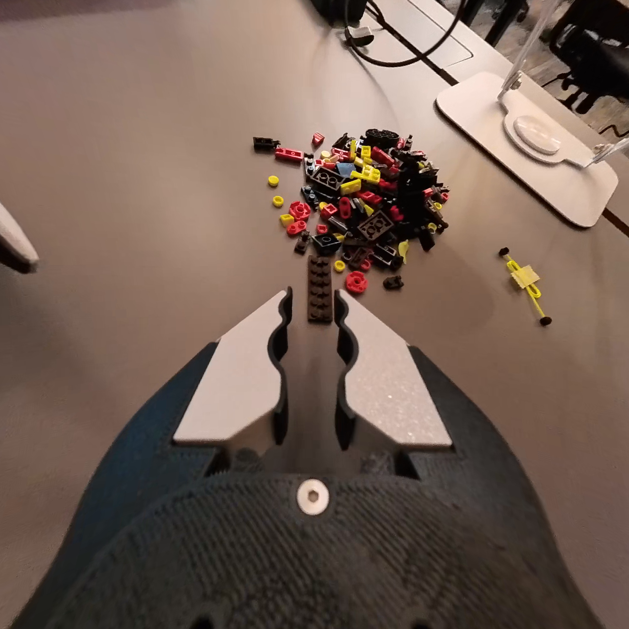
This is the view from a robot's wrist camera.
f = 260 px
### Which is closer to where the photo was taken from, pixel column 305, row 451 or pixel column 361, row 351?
Pixel column 361, row 351, I think.

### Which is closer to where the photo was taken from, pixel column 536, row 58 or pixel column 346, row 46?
Pixel column 346, row 46, I think.

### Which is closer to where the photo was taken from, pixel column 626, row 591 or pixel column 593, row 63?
Pixel column 626, row 591, I think.

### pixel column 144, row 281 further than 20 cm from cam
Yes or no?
no

